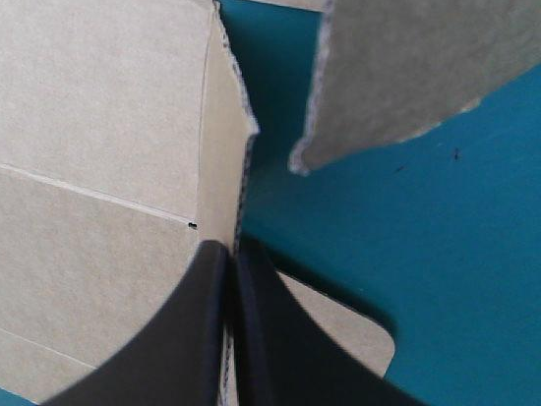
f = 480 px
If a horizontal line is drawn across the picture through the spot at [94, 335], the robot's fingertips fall above it.
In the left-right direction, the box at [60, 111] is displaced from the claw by 7.5 cm left.
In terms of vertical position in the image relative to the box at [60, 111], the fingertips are further down.
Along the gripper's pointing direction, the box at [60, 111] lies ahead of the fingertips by 10.5 cm.
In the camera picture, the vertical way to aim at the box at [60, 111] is up.
